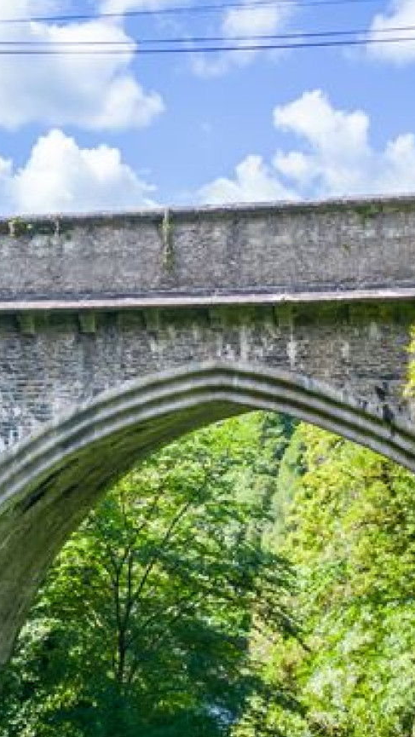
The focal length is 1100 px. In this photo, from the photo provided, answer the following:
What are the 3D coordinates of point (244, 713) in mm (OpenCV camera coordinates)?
(483, 4488, 14264)

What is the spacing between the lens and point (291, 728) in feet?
42.2

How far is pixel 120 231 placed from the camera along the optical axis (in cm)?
1108

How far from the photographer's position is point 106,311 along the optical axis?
10.9 metres

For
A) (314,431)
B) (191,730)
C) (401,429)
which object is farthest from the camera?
(314,431)

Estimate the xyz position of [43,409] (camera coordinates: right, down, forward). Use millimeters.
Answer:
(-1677, 417, 11092)

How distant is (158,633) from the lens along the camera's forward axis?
13838mm

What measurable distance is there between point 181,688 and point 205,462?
290 centimetres

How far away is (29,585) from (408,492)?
5206mm

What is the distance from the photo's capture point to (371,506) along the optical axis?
50.6 feet

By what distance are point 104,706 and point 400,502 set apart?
4985 mm

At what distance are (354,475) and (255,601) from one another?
271 centimetres

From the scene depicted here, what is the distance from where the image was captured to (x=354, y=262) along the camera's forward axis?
10440 millimetres

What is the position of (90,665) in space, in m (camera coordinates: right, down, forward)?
(-1.49, 3.79, 13.88)

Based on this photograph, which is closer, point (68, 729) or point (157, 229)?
point (157, 229)

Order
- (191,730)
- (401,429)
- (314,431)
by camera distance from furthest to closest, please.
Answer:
(314,431) > (191,730) > (401,429)

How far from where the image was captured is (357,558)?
15483 mm

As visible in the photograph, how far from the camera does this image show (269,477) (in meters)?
34.9

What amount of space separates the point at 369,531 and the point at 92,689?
15.0ft

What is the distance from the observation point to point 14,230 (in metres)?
11.3

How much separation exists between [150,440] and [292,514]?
29.0 feet

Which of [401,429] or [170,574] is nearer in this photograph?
[401,429]
